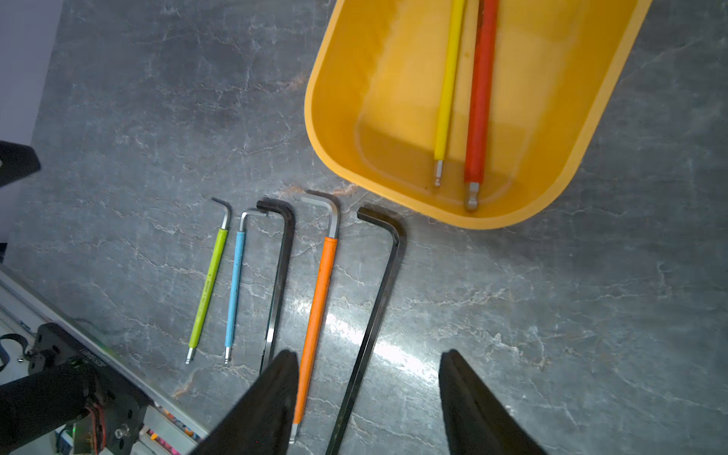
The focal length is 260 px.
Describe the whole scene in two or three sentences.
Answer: Five hex keys lie side by side on a dark grey marbled surface, some with coloured sleeves and two plain black. A yellow-orange container at the top holds a yellow-sleeved key and a red-sleeved one. Two black gripper fingers reach in from the bottom edge, and some mechanical equipment shows at the lower left.
From where the camera stands, is the yellow storage box seen at x=334, y=118 or the orange-sleeved hex key seen at x=319, y=307 closer? Tell me briefly.
Answer: That would be the yellow storage box.
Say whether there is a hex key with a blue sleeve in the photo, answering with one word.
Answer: Yes
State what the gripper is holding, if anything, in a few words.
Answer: Nothing; the gripper is empty.
What's the depth to the yellow-sleeved hex key seen at x=446, y=99, in centimeters? Tell me briefly.
Answer: It's about 20.3cm away.
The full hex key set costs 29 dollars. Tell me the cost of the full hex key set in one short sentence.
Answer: The full hex key set costs 29 dollars.
